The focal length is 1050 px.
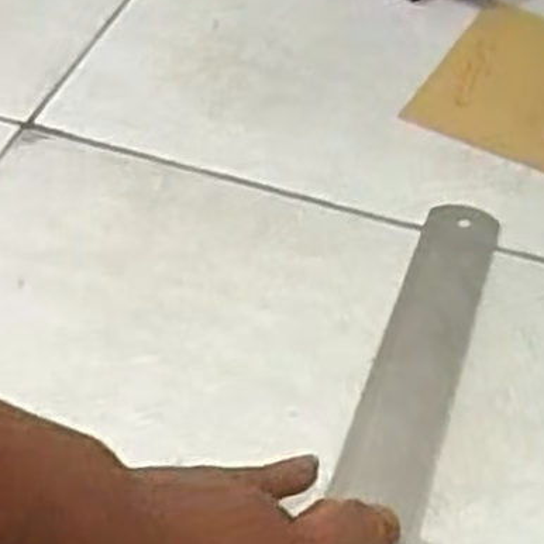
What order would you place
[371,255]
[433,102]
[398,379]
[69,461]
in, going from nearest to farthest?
1. [69,461]
2. [398,379]
3. [371,255]
4. [433,102]

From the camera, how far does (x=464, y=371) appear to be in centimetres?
50.4

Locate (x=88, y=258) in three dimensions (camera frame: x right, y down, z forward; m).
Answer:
(-0.097, -0.007, 0.559)

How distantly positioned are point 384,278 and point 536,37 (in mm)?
239

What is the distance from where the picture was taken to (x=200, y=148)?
61.6 cm

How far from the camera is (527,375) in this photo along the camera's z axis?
50.2 centimetres

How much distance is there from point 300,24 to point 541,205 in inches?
8.43

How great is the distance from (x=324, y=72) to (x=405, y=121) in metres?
0.07

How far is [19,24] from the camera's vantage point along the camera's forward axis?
2.299 feet

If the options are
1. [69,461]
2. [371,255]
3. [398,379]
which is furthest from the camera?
[371,255]

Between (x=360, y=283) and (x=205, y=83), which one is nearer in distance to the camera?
(x=360, y=283)

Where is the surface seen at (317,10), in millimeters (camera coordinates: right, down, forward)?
(31, -179, 712)

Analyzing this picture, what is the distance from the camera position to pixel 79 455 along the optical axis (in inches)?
12.62

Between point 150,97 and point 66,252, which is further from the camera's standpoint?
point 150,97

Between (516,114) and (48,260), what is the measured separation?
28.9 centimetres

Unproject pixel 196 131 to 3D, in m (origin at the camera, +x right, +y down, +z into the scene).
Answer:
(-0.045, -0.084, 0.623)

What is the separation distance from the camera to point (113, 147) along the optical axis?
619mm

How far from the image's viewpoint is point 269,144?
61.8 centimetres

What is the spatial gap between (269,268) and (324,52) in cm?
19.9

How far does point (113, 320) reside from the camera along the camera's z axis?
53.1cm

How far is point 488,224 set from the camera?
577 millimetres

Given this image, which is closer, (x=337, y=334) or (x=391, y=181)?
(x=337, y=334)

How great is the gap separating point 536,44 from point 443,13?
69mm
